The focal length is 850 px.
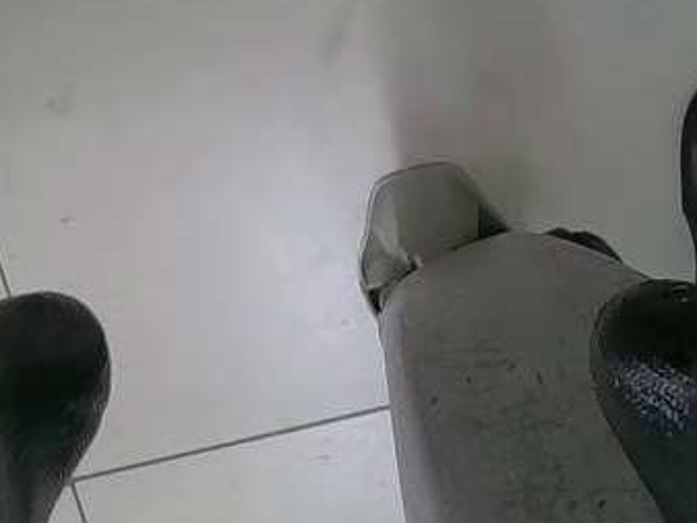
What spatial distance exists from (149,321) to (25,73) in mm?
213

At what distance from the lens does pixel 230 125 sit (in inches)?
24.45

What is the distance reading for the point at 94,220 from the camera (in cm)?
63.5

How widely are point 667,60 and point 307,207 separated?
0.273 meters

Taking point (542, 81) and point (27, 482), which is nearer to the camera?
point (27, 482)

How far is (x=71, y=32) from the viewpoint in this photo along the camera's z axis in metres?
0.614

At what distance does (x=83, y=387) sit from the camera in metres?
0.091

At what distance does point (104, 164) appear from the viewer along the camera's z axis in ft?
2.063

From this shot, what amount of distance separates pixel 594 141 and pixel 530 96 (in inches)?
2.21

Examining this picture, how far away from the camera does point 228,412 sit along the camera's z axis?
64.8cm

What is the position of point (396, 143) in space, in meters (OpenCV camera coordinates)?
(0.034, -0.085, 0.617)

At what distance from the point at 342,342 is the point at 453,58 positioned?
0.224m

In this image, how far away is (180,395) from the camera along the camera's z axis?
2.130 feet

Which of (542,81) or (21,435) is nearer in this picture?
(21,435)

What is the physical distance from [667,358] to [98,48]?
1.955 ft

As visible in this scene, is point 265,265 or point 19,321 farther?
point 265,265

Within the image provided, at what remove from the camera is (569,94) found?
1.987 feet

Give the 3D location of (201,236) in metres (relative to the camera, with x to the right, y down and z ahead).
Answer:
(-0.113, -0.018, 0.634)

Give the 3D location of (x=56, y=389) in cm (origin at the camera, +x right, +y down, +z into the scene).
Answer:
(-3.0, 1.3, 8.4)

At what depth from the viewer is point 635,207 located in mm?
616

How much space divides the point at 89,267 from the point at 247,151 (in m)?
0.154
